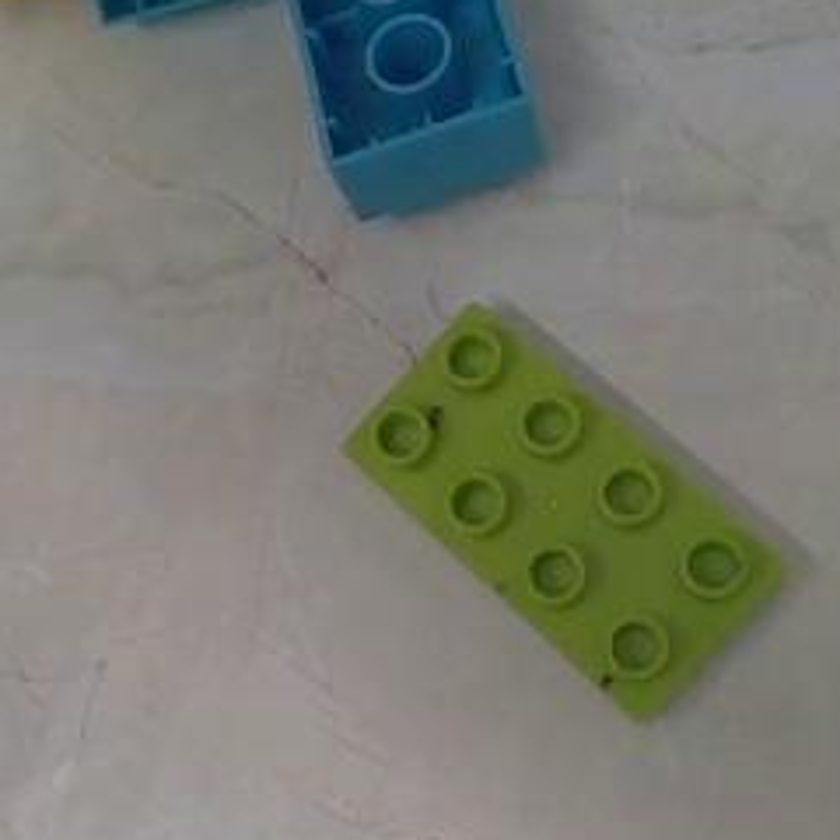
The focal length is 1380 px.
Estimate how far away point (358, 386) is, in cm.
22.8
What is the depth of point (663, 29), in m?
0.222
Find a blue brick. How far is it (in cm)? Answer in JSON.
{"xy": [421, 89], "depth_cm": 21.1}
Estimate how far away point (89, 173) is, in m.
0.246
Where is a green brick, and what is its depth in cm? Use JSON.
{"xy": [523, 474], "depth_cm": 20.9}
